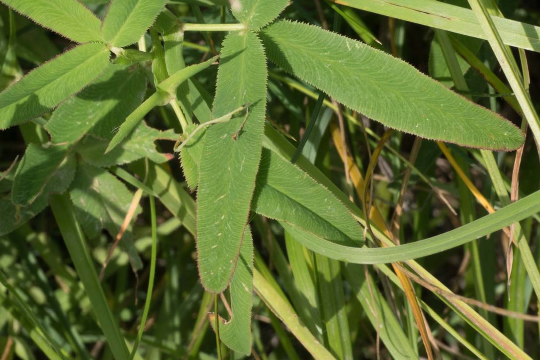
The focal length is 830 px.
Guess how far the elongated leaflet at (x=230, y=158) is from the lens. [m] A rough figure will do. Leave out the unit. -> 0.14
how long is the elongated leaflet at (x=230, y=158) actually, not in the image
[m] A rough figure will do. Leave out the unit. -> 0.04
